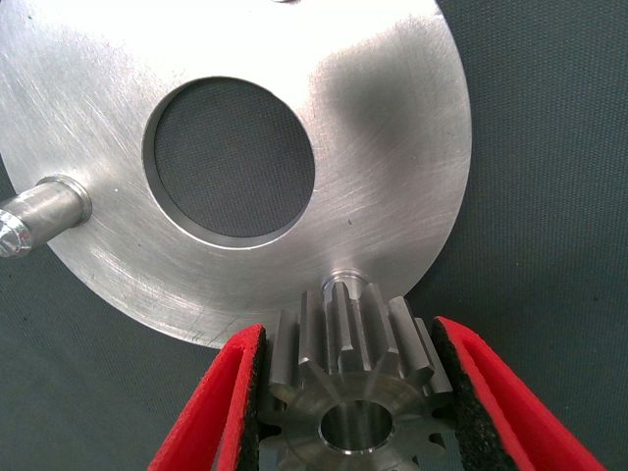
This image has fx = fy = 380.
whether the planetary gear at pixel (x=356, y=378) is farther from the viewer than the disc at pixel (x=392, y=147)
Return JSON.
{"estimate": false}
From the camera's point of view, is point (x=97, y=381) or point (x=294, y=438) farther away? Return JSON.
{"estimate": "point (x=97, y=381)"}
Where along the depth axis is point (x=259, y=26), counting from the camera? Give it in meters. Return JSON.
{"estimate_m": 0.093}
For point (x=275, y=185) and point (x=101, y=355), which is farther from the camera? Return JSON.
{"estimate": "point (x=101, y=355)"}
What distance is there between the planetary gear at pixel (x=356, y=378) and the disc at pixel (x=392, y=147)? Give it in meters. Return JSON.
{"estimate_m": 0.062}
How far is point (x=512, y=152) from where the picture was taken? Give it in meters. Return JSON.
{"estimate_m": 0.109}
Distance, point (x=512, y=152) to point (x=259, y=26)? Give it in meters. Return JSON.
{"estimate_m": 0.078}
